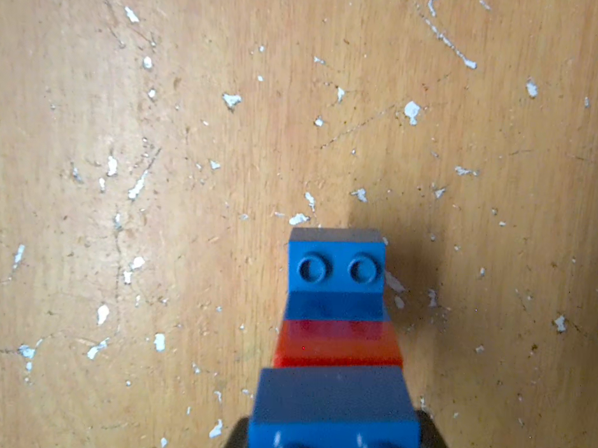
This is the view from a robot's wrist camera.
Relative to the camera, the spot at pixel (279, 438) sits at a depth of 0.078 m.
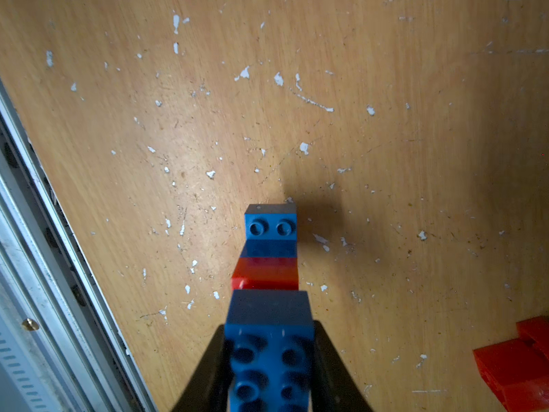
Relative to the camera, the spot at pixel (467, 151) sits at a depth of 0.174 m.
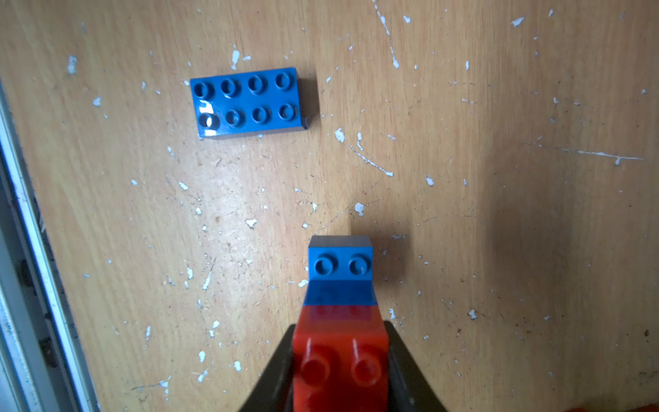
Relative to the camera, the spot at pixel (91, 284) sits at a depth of 0.177 m.
